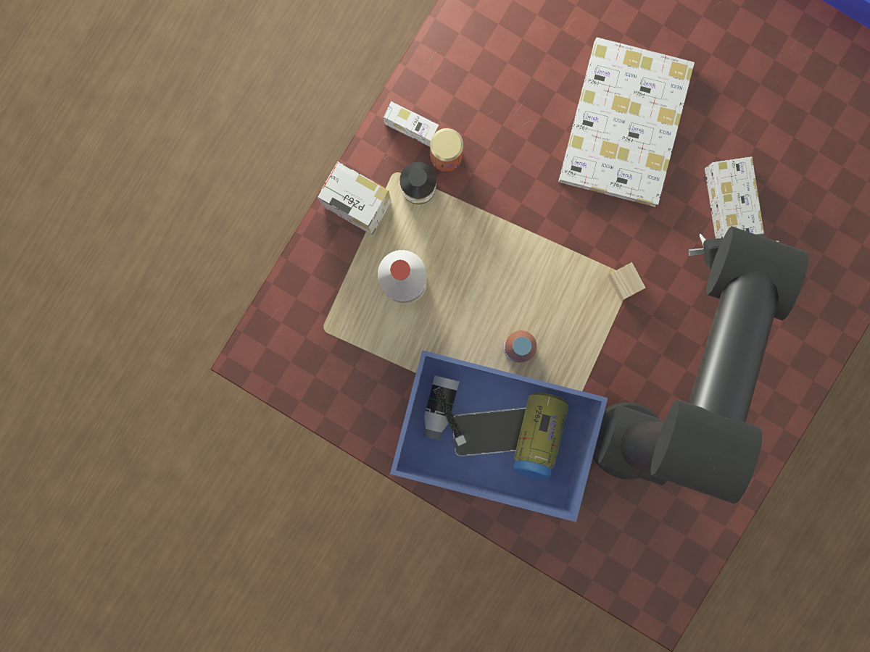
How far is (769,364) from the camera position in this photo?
101.62 inches

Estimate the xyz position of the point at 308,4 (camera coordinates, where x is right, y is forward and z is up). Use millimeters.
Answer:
(-282, 3435, 717)

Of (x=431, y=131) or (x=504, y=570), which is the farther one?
(x=504, y=570)

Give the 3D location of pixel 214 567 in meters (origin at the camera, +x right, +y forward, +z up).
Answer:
(-0.486, 3.397, -0.534)

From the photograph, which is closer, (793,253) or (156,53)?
(793,253)

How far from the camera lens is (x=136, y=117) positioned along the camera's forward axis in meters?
3.43

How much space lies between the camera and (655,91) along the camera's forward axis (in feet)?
8.40

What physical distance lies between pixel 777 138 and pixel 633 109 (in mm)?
253

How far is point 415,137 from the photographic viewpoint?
256.5 centimetres

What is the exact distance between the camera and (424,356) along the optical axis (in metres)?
2.41

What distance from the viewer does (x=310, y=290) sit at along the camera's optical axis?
8.481 feet

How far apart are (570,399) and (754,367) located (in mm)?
690

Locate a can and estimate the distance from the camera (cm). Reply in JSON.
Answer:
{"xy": [446, 149], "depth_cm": 245.8}

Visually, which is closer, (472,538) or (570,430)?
(570,430)

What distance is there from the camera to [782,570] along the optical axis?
3397 millimetres

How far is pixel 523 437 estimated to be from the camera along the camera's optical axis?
8.207ft

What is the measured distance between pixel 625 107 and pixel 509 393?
514 millimetres

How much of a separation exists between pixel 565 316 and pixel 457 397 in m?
0.23
